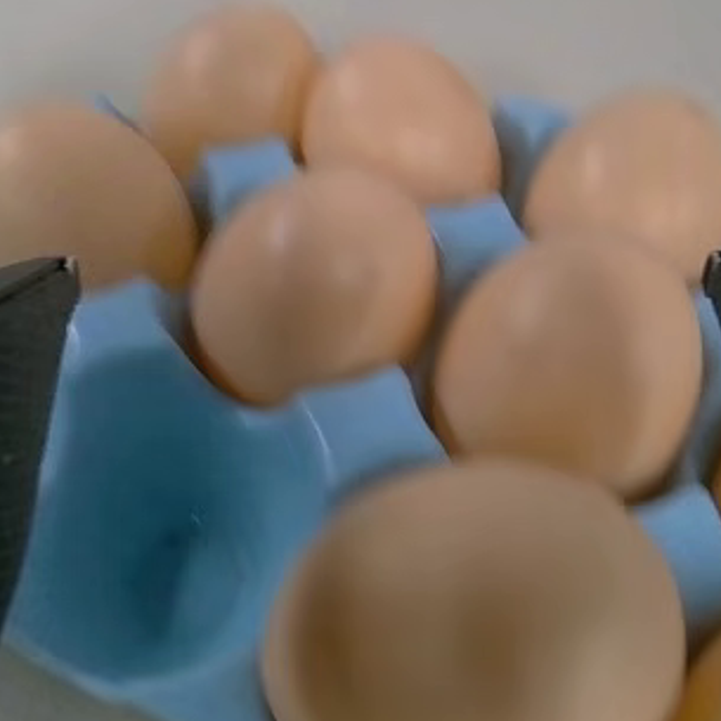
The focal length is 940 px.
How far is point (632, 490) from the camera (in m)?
0.143
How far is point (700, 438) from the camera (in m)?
0.151
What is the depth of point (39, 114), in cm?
18.2
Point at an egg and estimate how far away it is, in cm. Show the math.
Pixel: (476, 634)
Edge pixels: (270, 633), (684, 633)
Apparent span = 684 - 270 = 414 px
Actual span ≈ 5.1 cm
Depth = focal length · actual span / apparent span = 940 · 5.1 / 414 = 11.6 cm
